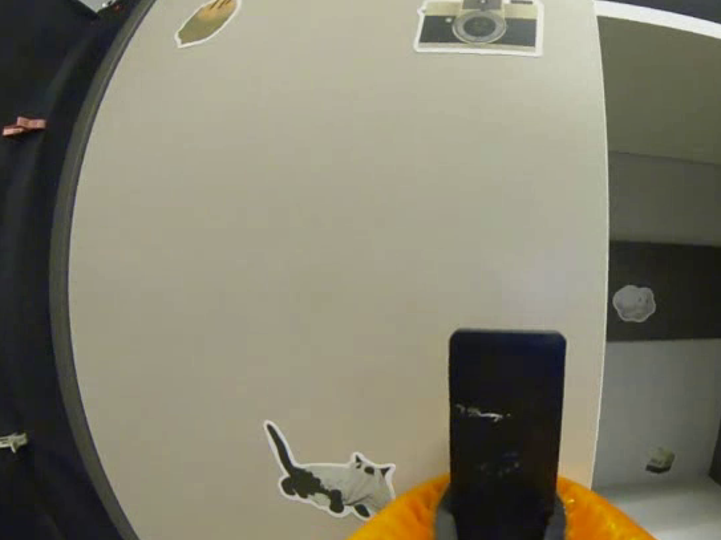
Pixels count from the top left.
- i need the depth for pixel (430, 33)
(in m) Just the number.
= 0.153
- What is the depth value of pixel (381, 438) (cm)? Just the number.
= 15.2
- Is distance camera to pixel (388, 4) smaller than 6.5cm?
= no
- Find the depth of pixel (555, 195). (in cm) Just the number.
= 13.7
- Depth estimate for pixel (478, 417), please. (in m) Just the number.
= 0.104
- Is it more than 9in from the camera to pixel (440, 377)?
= no
